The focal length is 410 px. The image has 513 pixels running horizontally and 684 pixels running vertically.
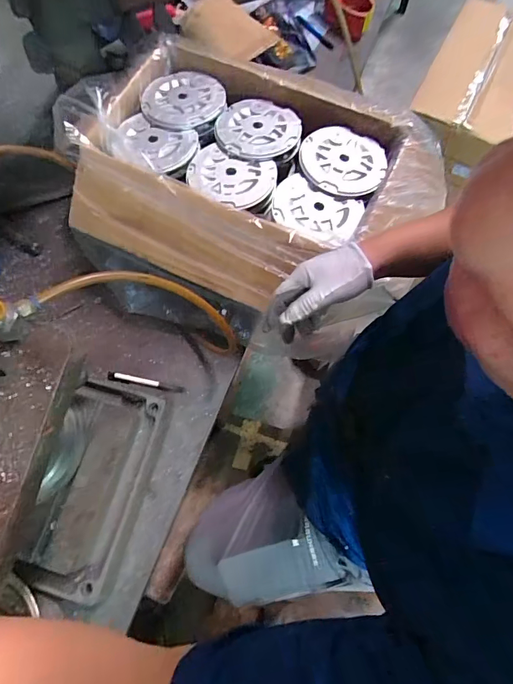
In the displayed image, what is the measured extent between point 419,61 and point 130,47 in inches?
57.43

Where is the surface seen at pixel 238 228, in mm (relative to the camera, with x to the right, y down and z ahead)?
(-25, -159, 573)

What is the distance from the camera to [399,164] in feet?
1.973

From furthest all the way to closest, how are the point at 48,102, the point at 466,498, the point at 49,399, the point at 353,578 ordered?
1. the point at 48,102
2. the point at 353,578
3. the point at 49,399
4. the point at 466,498

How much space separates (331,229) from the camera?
0.599 meters

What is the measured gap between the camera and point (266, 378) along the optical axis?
136.9 cm

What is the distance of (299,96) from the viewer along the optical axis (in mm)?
653

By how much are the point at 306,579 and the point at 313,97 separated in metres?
0.716

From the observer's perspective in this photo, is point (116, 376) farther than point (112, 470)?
Yes

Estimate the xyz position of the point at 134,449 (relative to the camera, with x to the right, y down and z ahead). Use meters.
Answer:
(-0.193, 0.170, 0.647)

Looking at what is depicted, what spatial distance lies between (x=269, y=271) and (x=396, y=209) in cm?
19.3

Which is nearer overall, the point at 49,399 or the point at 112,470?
the point at 49,399

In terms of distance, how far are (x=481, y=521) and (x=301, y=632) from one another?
145 millimetres

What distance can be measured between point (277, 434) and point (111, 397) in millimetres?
660

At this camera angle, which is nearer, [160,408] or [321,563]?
[321,563]

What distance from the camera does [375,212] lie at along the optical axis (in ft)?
1.858

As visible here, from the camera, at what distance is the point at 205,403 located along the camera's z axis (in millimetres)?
707

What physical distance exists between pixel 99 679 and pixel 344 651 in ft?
0.492

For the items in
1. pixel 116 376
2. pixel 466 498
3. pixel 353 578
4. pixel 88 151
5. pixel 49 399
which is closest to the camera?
pixel 466 498

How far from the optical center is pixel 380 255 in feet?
1.506

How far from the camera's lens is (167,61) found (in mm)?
682

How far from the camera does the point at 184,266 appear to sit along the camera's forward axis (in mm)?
624

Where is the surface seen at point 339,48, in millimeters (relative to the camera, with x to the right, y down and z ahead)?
(192, -682, 952)
